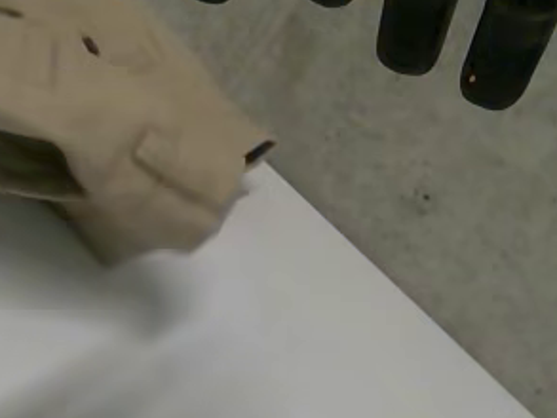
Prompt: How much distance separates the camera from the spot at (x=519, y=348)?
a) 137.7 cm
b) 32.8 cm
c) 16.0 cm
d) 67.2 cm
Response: d

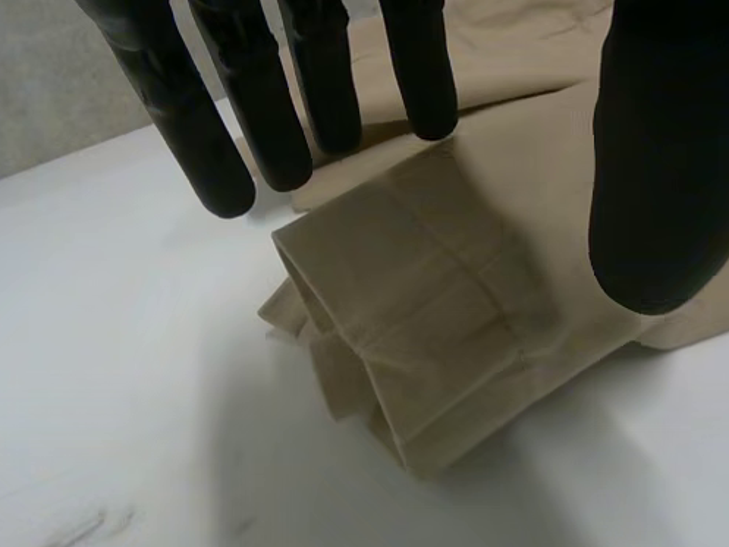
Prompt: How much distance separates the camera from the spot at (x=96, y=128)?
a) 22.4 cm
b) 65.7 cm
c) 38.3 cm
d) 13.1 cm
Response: b

